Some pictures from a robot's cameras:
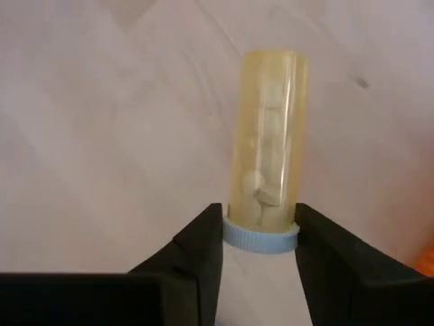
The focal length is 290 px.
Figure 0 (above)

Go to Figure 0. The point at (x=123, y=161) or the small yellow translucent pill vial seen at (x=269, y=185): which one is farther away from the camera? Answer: point at (x=123, y=161)
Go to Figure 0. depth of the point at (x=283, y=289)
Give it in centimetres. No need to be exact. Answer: 18
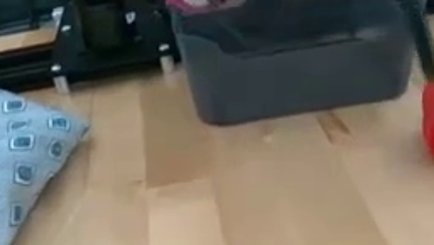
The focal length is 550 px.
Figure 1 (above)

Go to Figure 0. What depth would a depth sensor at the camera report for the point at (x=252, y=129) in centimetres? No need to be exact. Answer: 10
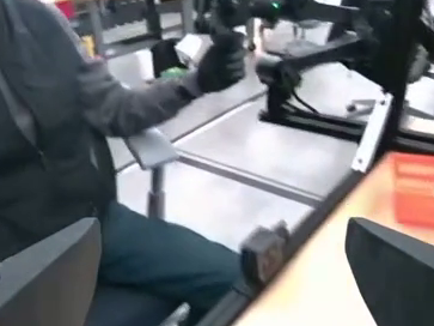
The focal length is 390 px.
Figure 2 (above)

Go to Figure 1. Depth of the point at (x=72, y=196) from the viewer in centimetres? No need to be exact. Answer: 41
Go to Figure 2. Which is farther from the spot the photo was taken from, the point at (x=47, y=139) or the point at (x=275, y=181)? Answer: point at (x=275, y=181)
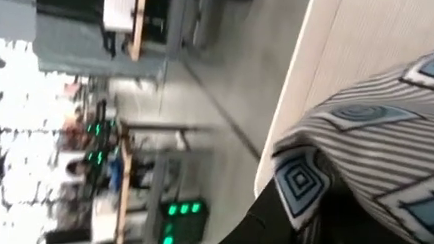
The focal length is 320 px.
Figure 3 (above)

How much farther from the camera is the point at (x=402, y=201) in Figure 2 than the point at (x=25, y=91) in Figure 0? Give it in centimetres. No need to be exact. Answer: 35
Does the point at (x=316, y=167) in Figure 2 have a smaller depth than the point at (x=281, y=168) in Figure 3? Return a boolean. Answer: false
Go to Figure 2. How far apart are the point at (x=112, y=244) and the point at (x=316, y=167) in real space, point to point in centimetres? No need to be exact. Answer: 167
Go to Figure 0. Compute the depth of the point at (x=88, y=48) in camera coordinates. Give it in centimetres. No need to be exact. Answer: 19
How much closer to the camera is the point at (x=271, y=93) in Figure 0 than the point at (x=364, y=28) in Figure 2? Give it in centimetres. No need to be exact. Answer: 77
